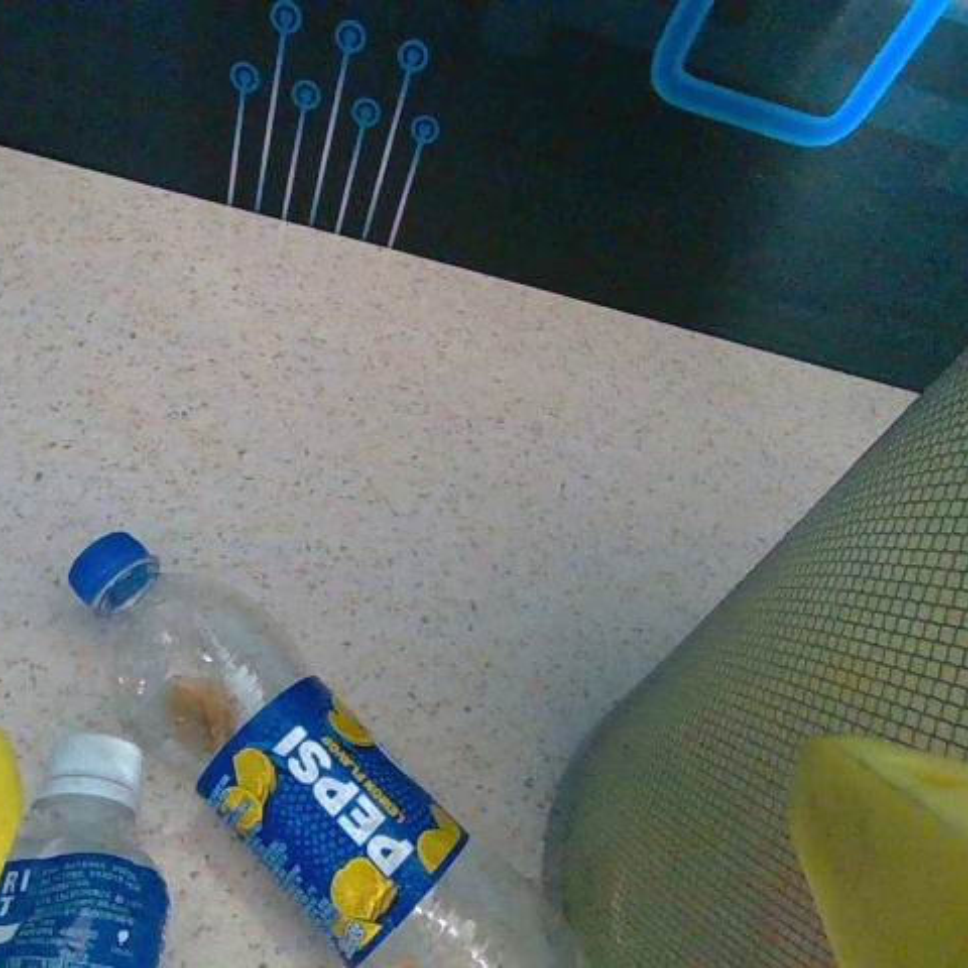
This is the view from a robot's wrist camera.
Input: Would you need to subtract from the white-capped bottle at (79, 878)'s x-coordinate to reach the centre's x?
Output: no
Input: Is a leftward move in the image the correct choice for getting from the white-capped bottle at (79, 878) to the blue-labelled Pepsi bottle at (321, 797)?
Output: no
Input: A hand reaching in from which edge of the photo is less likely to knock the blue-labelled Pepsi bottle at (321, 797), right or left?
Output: right
